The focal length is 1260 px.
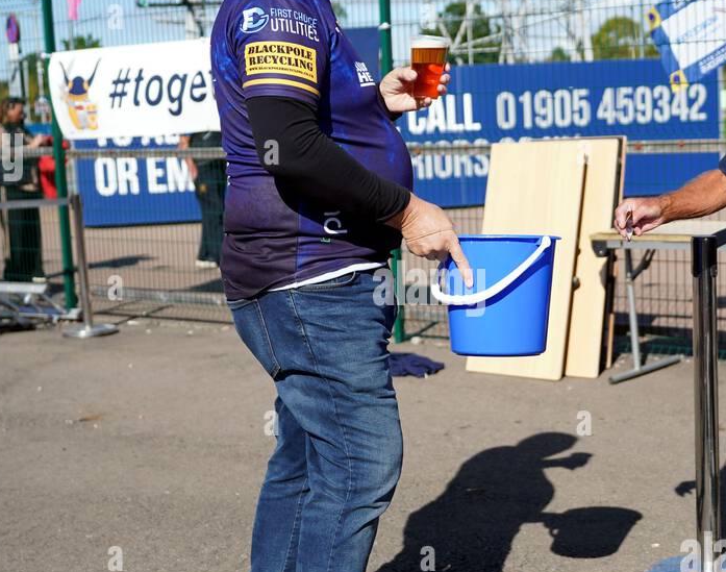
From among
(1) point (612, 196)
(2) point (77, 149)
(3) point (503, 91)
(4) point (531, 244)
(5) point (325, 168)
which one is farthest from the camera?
(2) point (77, 149)

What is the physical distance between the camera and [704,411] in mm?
4420

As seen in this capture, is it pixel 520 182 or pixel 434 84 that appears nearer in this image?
pixel 434 84

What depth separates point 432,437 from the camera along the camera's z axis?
6906mm

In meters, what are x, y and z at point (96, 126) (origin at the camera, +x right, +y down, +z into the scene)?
(-2.30, -1.37, 11.09)

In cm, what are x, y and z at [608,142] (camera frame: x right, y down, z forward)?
(168, -98, 856)

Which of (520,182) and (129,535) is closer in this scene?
(129,535)

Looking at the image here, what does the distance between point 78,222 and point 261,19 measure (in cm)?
731

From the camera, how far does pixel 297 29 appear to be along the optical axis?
3.12 meters

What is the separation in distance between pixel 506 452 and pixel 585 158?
9.29ft

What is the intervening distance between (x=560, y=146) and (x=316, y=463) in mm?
5754

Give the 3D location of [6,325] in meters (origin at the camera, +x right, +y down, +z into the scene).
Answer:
(-3.10, 0.35, 11.13)

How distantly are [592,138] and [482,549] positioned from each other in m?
4.43

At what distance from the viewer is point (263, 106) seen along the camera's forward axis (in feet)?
10.1

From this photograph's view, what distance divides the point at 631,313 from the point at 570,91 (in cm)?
203

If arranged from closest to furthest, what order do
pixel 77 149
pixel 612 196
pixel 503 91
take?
pixel 612 196 → pixel 503 91 → pixel 77 149

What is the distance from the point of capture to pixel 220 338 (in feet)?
34.0

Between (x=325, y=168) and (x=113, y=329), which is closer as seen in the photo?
(x=325, y=168)

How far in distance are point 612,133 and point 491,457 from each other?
11.5ft

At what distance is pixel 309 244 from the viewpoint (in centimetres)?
330

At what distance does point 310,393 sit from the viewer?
337 cm

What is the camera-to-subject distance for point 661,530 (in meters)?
5.18

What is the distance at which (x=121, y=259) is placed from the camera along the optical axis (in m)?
14.8
